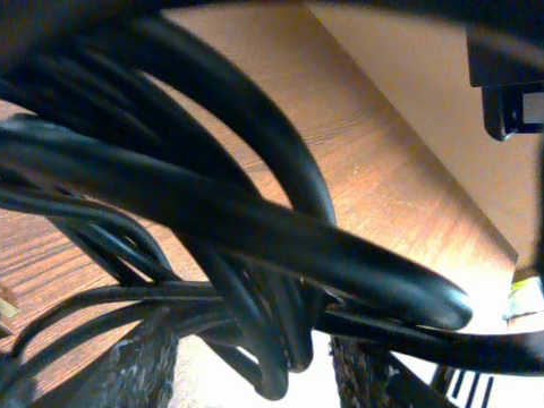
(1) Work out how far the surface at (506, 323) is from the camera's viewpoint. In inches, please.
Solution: The depth is 22.7 inches.
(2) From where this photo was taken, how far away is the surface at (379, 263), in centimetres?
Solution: Roughly 6.3 centimetres.
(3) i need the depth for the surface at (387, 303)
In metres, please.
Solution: It's roughly 0.063 metres from the lens.
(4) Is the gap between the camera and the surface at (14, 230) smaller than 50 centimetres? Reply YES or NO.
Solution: YES
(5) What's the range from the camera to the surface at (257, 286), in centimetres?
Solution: 8.3 centimetres from the camera.
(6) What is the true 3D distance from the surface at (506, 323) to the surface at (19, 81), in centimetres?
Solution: Looks like 68.8 centimetres.
